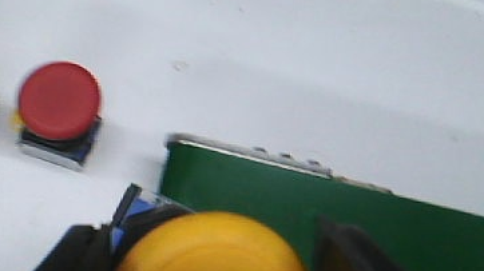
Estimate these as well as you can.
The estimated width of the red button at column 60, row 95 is 4 centimeters.
